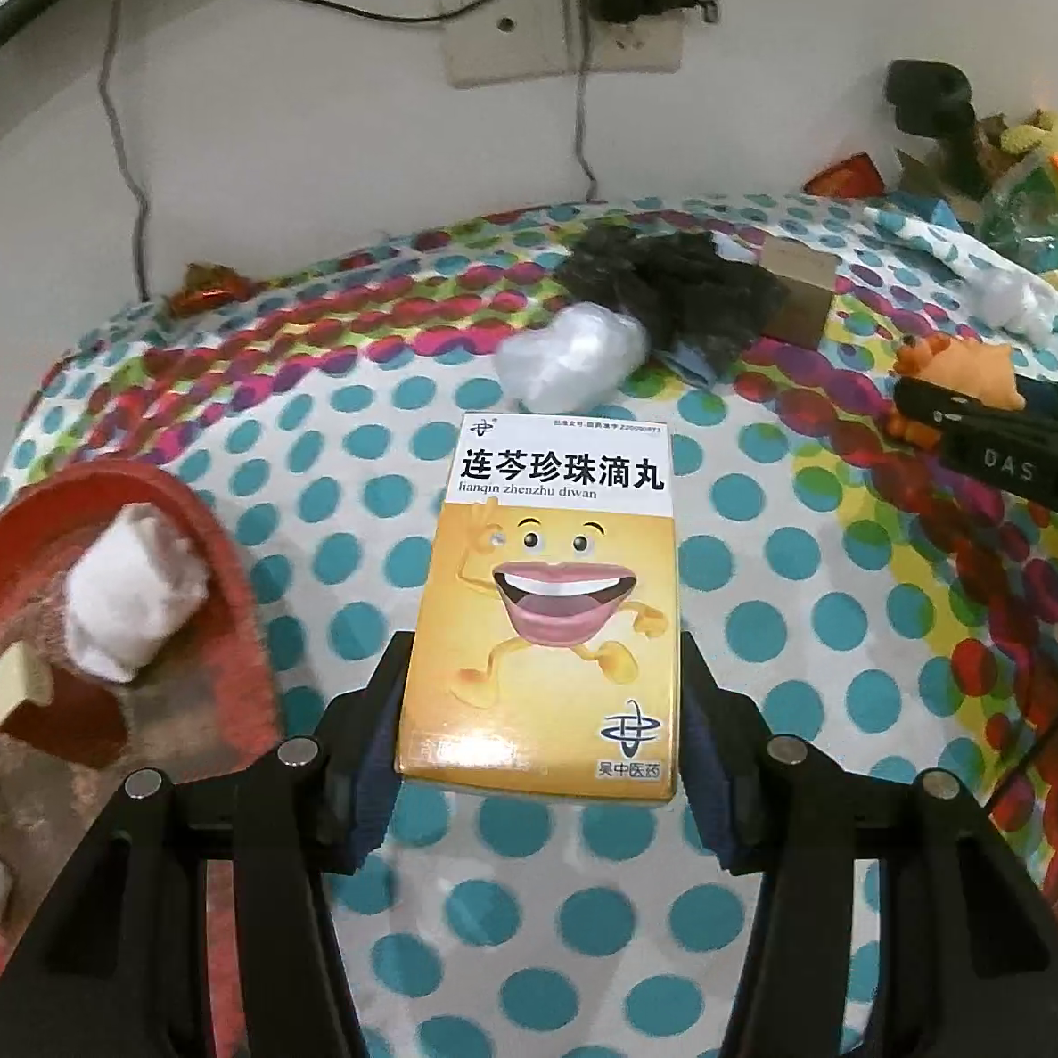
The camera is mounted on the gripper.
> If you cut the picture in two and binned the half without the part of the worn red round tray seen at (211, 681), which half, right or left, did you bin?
Right.
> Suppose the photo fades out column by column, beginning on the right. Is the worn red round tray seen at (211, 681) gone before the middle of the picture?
No.
